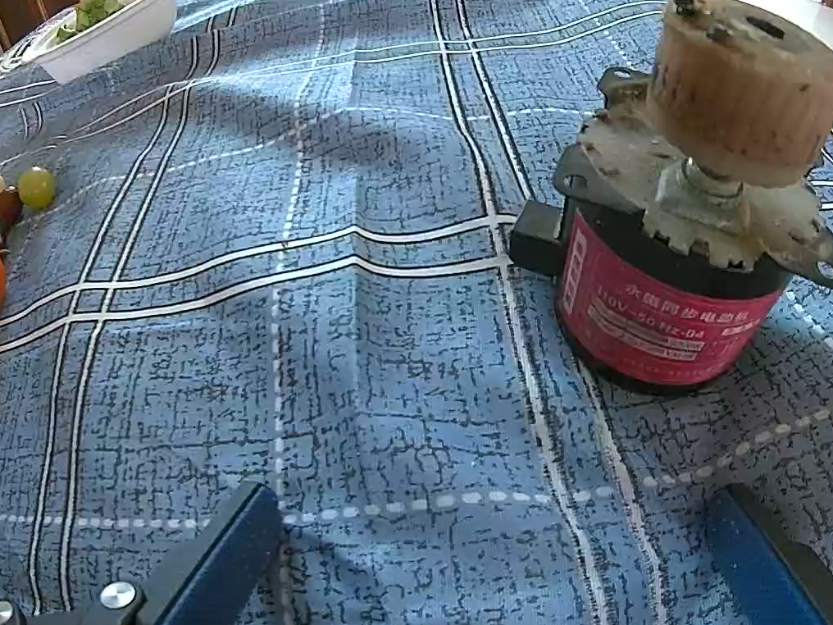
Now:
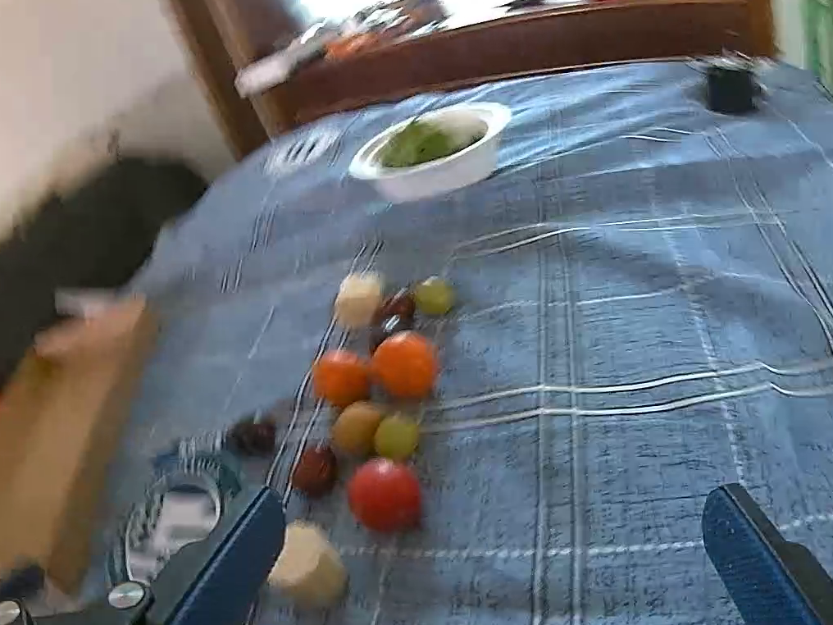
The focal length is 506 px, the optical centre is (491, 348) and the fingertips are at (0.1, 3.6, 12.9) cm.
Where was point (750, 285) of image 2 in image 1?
[379, 121]
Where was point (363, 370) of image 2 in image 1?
out of view
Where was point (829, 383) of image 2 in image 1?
[470, 257]
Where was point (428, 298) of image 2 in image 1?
[29, 188]
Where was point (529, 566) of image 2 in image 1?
[29, 538]
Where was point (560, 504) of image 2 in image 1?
[61, 451]
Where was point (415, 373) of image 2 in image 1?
out of view
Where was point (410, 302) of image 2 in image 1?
[14, 196]
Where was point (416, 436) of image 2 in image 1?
out of view
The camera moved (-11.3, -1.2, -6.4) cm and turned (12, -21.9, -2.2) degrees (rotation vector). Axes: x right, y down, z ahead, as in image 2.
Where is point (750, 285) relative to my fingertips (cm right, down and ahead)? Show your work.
In image 1: (379, 121)
Lens distortion: too large to triangulate
Depth by eye ≈ 26.2 cm
Right of the camera ≈ 14.9 cm
Down from the camera ≈ -3.6 cm
From the fingertips = (right, down, depth) − fingertips = (14.9, -3.6, 26.2) − (0.1, 3.6, 12.9) = (14.8, -7.2, 13.3) cm
If I closed now, would that point be between the fingertips? no
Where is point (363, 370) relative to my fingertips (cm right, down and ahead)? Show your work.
In image 1: out of view, so can't triangulate
Depth by eye ≈ 27.5 cm
Right of the camera = (x − centre x) × depth / focal length = (363 − 491) × 27.5 / 506 = -7.0 cm
Down from the camera = (y − centre y) × depth / focal length = (370 − 348) × 27.5 / 506 = 1.2 cm
From the fingertips = (right, down, depth) − fingertips = (-7.0, 1.2, 27.5) − (0.1, 3.6, 12.9) = (-7.1, -2.4, 14.6) cm
If I closed now, would that point be between the fingertips? no
